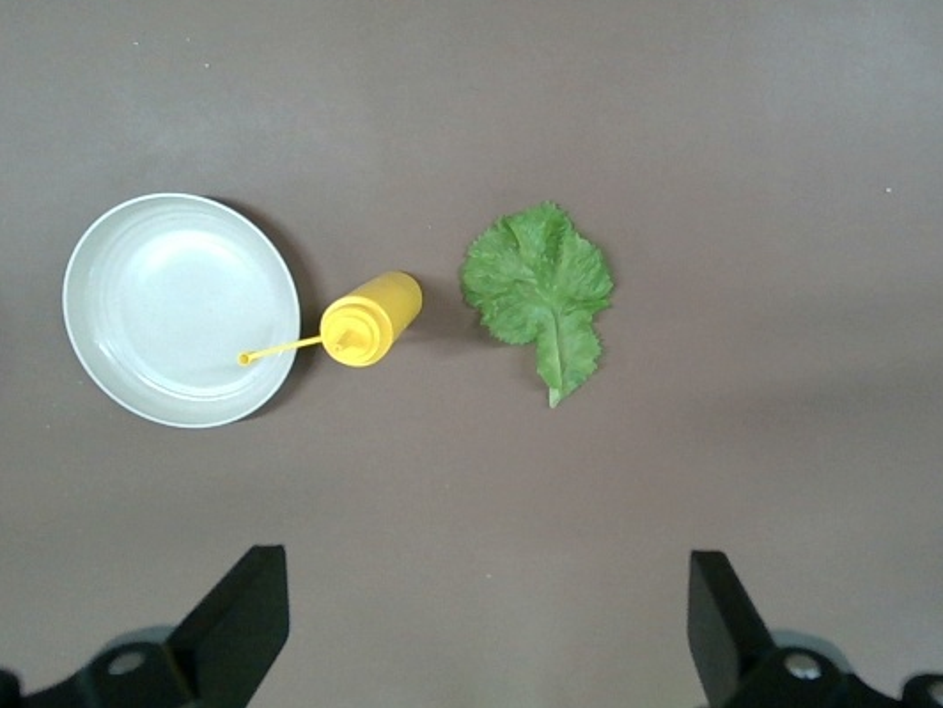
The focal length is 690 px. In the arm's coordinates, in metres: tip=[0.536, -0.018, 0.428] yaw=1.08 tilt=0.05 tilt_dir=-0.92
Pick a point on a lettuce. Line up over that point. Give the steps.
Lettuce: at (536, 288)
Spot straight below the gripper: (531, 311)
Offset right in the image: about 0.005 m
Offset up in the image: about 0.018 m
Image right, in the arm's axes = (cos(yaw), sin(yaw)) = (cos(1.08), sin(1.08)) = (0.471, 0.882)
Image up, in the arm's axes = (-sin(yaw), cos(yaw)) = (-0.882, 0.471)
Move = offset right * image right + offset up * image up = 0.005 * (0.471, 0.882) + 0.018 * (-0.882, 0.471) = (-0.014, 0.013) m
Goal = tip + move = (0.536, -0.018) + (-0.014, 0.013) = (0.522, -0.005) m
Distance to move = sqrt((-0.014)^2 + 0.013^2) = 0.019 m
Lined up to begin with (within 0.02 m)? 0.019 < 0.02, so yes
